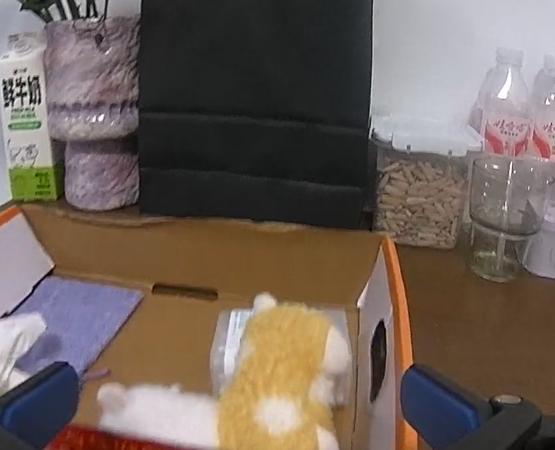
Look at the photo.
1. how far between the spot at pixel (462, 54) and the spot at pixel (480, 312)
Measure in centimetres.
31.4
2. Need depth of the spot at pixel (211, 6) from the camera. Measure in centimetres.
48.2
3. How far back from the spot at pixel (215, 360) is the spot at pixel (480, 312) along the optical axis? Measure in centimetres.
12.9
